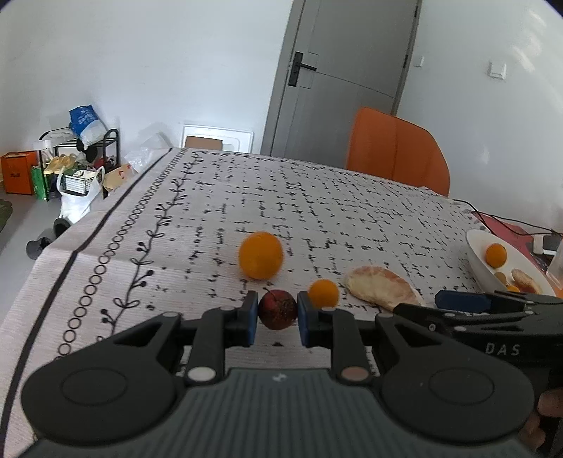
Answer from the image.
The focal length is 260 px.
A rope from the camera is just long enough to reach the yellow fruit seen at (x=495, y=255). Would it reach the red fruit seen at (x=278, y=305) too?
=> Yes.
Which would a tape measure from the camera show a bigger reading for, the red fruit seen at (x=278, y=305) or the orange fruit seen at (x=260, y=252)?
=> The orange fruit.
Is the part of the white plate seen at (x=478, y=239) lost if only the right half of the frame is kept?
=> No.
